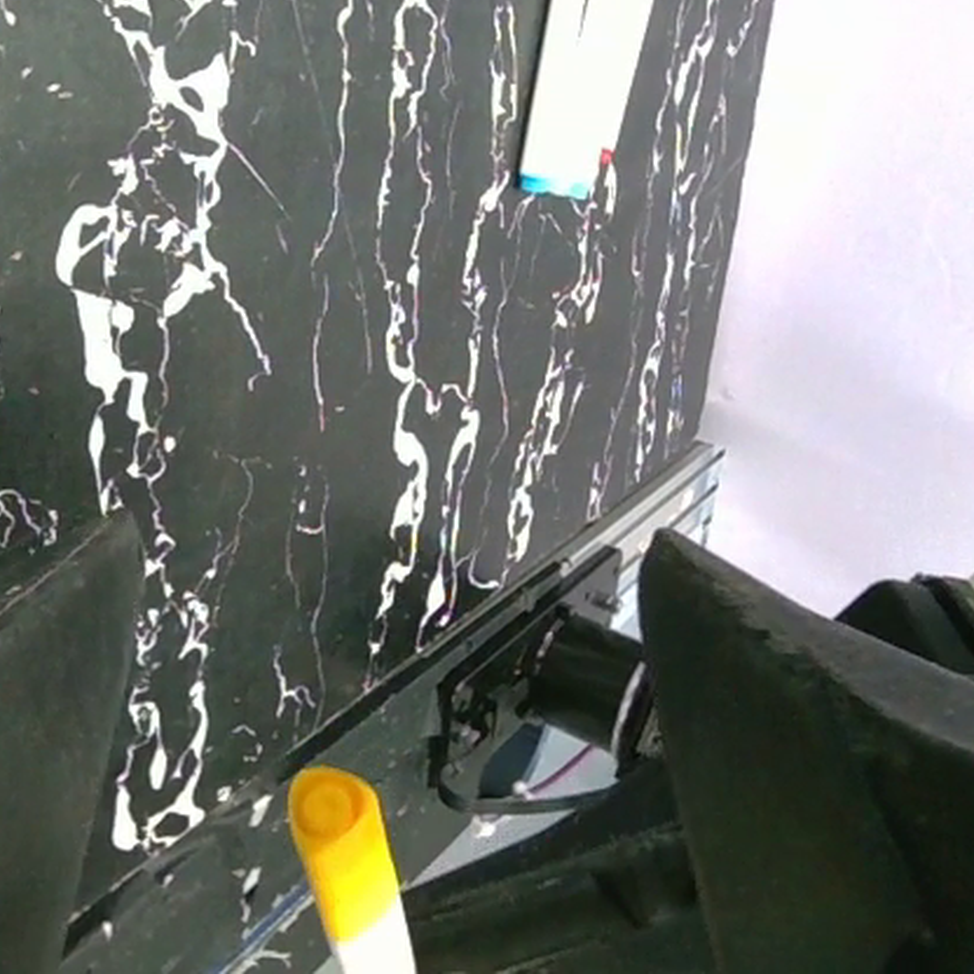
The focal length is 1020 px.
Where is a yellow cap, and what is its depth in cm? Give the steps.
Position in the image: (335, 804)
Opposite edges: (303, 860), (385, 840)
Size in pixels = √((385 − 303)² + (860 − 840)²) = 84 px
True size ≈ 1.2 cm
Distance from the camera = focal length × true size / size in pixels = 1020 × 1.2 / 84 = 14.6 cm
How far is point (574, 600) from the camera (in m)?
0.58
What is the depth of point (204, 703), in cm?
33.4
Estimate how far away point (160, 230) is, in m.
0.27
